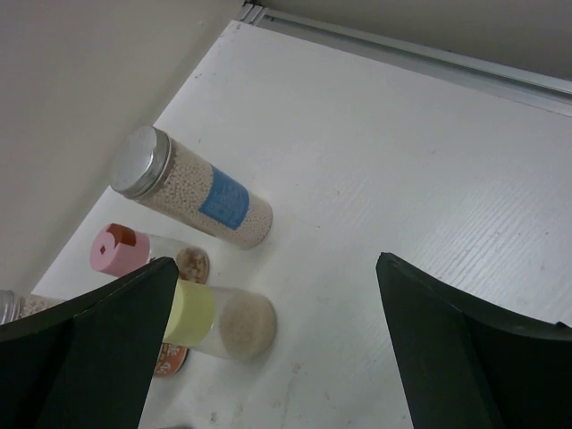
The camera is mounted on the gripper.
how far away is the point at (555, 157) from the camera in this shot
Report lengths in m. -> Estimated at 0.249 metres.
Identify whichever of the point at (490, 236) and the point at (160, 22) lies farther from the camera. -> The point at (160, 22), I'd say.
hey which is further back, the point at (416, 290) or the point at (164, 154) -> My answer is the point at (164, 154).
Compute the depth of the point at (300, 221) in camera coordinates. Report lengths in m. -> The depth is 0.347 metres.
